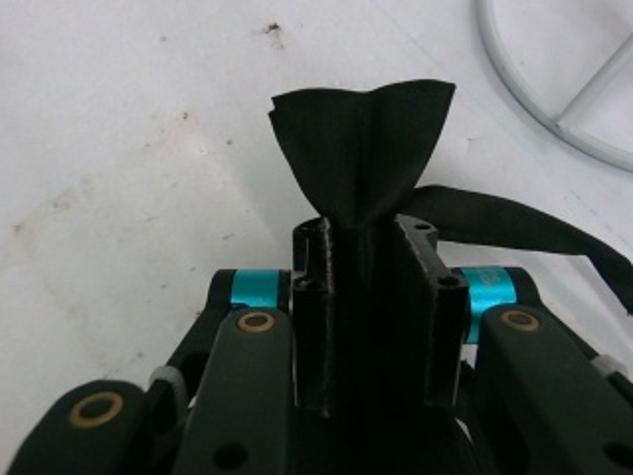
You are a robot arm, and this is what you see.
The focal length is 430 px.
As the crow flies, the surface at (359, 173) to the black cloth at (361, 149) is 5 millimeters.
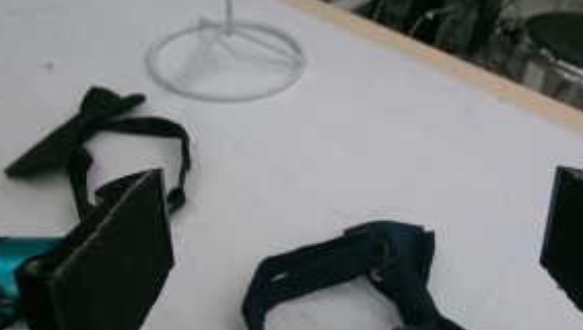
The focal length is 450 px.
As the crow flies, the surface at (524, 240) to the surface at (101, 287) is 255 millimeters.
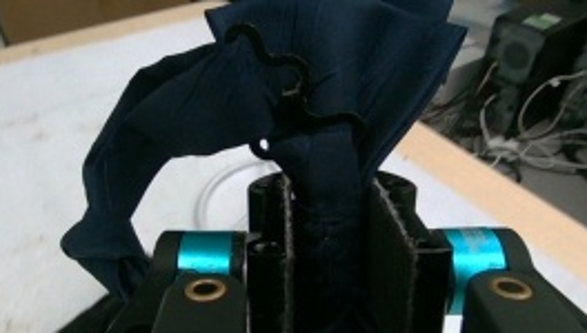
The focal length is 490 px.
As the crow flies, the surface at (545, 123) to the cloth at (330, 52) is 1721 millimeters.
